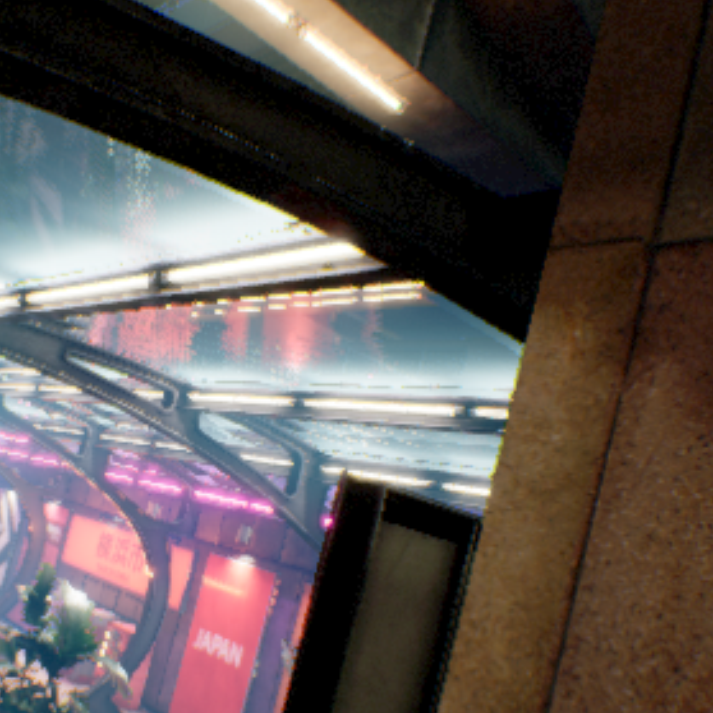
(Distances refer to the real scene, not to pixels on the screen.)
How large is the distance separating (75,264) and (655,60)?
32.0m

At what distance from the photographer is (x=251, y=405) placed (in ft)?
34.4

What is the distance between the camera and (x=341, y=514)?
262cm

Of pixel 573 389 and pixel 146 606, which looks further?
pixel 146 606

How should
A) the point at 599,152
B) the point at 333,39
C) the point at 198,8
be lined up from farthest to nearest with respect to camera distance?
1. the point at 198,8
2. the point at 333,39
3. the point at 599,152

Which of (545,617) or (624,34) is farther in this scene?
(624,34)

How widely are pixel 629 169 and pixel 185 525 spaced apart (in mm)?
19327

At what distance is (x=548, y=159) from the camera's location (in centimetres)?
1557

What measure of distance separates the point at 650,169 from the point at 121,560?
2280 cm

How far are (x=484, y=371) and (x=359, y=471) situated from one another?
102 ft

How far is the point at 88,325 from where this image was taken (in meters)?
42.2

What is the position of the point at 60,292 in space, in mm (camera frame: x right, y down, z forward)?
(-2577, -547, 6818)

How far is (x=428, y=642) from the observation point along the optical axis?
2967mm

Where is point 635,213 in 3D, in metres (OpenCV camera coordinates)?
(0.51, -0.26, 1.80)

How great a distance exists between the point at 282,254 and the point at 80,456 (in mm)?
14289

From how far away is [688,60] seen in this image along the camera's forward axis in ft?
6.08

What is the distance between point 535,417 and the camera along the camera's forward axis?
1.78m

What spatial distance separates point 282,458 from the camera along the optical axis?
14.0 m

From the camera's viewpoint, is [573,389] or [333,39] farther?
[333,39]

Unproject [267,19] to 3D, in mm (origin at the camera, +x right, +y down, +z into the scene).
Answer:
(-1407, -4701, 12296)

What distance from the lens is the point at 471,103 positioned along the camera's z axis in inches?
551

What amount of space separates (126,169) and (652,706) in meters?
25.9

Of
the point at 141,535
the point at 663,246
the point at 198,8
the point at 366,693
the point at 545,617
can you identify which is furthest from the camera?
the point at 198,8
